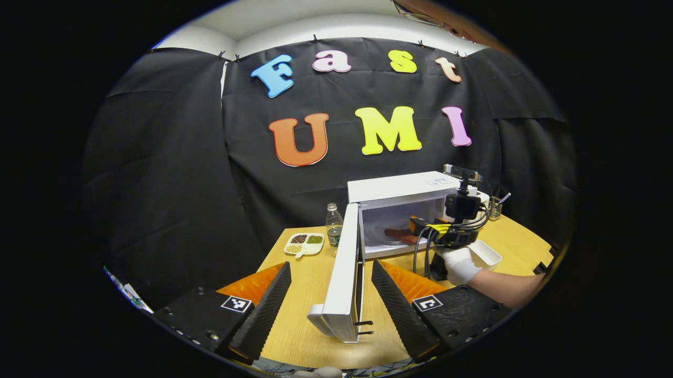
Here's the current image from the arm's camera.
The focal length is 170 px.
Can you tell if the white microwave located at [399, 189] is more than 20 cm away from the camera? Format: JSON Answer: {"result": true}
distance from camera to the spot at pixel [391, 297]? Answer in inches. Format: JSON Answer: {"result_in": 3.5}
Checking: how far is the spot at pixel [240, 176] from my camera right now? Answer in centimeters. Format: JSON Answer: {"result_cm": 77.7}
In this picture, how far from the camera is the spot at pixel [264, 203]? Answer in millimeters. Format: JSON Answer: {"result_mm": 833}
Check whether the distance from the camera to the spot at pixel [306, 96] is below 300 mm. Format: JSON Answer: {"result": false}
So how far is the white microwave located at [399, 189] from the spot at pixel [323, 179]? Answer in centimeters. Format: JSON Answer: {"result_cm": 43.4}
